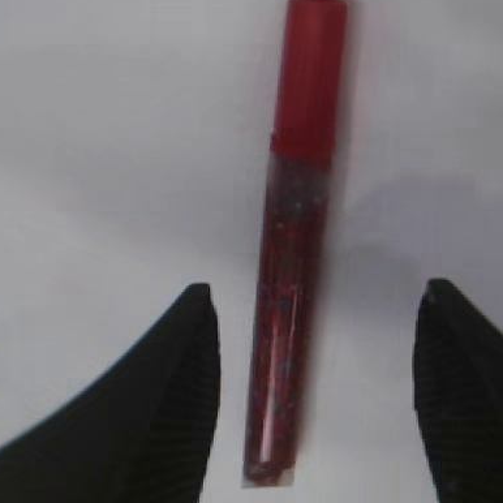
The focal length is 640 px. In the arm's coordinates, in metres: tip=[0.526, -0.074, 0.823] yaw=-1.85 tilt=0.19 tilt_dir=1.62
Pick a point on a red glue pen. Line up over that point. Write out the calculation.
Red glue pen: pixel (314, 30)
Where the gripper would land: (330, 233)
Offset right in the picture ≈ -0.004 m
Offset up in the picture ≈ 0.045 m
Picture right, in the arm's axes = (cos(yaw), sin(yaw)) = (cos(-1.85), sin(-1.85)) = (-0.276, -0.961)
Picture up, in the arm's axes = (-sin(yaw), cos(yaw)) = (0.961, -0.276)
Move = offset right × picture right + offset up × picture up = -0.004 × (-0.276, -0.961) + 0.045 × (0.961, -0.276) = (0.044, -0.009) m
Target = tip + move = (0.526, -0.074) + (0.044, -0.009) = (0.570, -0.083) m
Length of the move = √(0.044² + (-0.009)²) = 0.045 m
Lined up already (within 0.02 m)? 0.045 ≥ 0.02, so no
